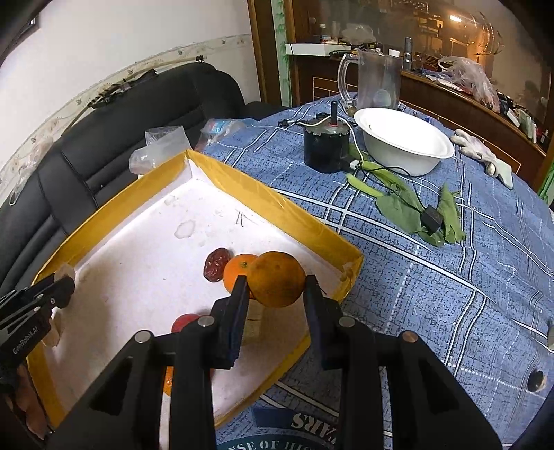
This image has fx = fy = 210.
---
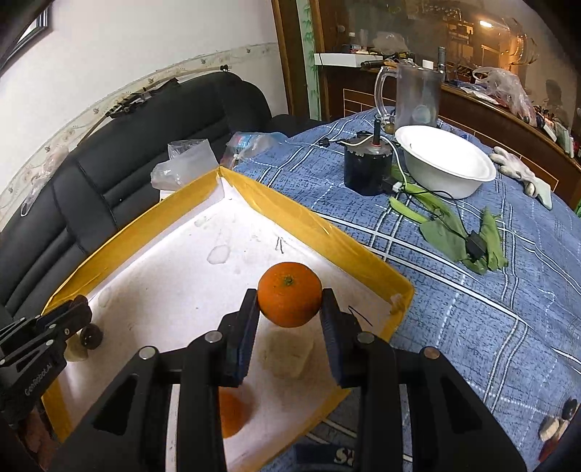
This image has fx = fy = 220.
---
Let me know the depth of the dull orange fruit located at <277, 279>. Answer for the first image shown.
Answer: 105 millimeters, roughly.
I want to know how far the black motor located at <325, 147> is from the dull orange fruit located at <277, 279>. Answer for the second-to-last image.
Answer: That's roughly 176 millimeters.
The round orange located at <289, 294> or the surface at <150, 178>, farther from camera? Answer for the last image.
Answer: the surface at <150, 178>
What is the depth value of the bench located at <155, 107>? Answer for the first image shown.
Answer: 698 millimeters or so.
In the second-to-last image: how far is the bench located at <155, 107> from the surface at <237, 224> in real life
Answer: The distance is about 853 millimeters.
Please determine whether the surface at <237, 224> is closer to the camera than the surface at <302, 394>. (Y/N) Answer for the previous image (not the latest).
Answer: N
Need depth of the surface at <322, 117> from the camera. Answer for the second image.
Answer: 1021 millimeters or so.
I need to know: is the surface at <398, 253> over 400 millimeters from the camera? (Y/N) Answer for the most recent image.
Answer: N
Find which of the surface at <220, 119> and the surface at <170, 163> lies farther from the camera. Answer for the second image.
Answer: My answer is the surface at <220, 119>.
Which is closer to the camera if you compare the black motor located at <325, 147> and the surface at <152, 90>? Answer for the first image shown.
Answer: It's the black motor located at <325, 147>.
